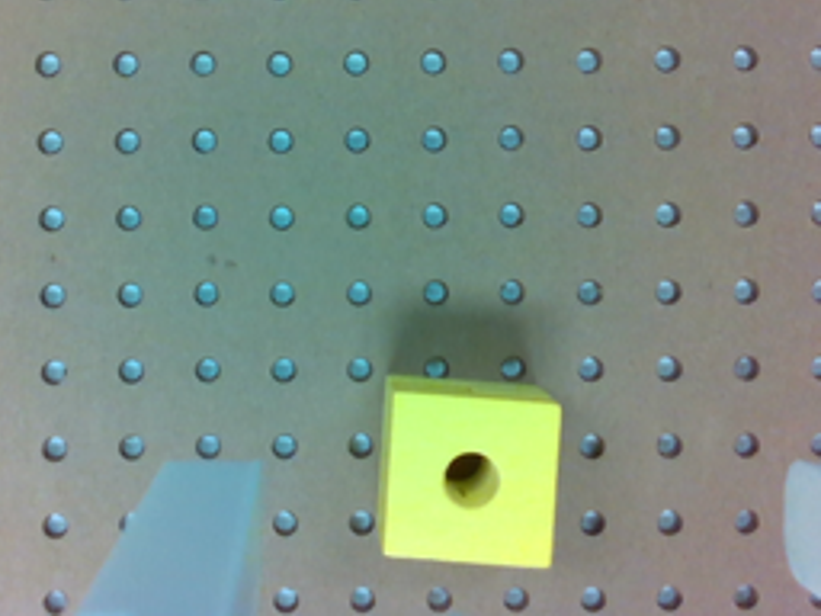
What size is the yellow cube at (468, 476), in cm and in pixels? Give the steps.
Actual size ~ 5.2 cm
Edges: (463, 559), (475, 383)
Size in pixels = sqrt((475 - 463)**2 + (559 - 383)**2) = 176 px
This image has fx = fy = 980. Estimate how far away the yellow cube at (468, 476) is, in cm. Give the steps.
Depth = focal length * actual size / size in pixels = 980 * 5.2 / 176 = 29.0 cm
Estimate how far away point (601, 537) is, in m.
0.33
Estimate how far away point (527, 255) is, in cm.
32.4
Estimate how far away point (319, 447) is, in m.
0.33
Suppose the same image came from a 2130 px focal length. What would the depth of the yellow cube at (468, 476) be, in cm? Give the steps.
Depth = focal length * actual size / size in pixels = 2130 * 5.2 / 176 = 62.9 cm
